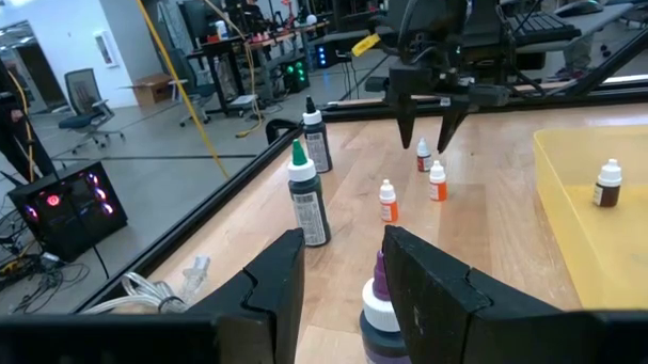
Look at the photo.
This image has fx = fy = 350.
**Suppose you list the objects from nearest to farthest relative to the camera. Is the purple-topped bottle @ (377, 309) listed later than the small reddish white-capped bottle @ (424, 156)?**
no

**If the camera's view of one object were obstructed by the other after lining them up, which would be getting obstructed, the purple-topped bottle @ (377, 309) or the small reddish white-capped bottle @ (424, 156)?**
the small reddish white-capped bottle

